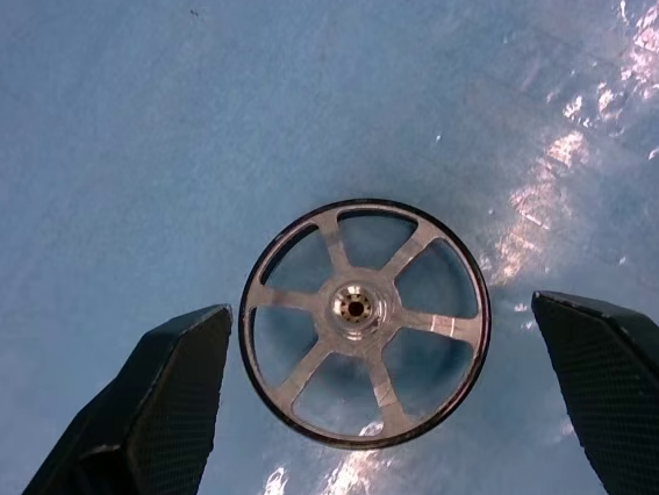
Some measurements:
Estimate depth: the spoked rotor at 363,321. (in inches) approx. 6.1 in
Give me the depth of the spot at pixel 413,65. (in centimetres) approx. 17.5 cm
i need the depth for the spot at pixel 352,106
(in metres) approx. 0.176 m
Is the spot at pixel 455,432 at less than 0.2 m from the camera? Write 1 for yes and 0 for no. 1
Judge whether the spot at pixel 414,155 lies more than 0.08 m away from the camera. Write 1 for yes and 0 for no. 1
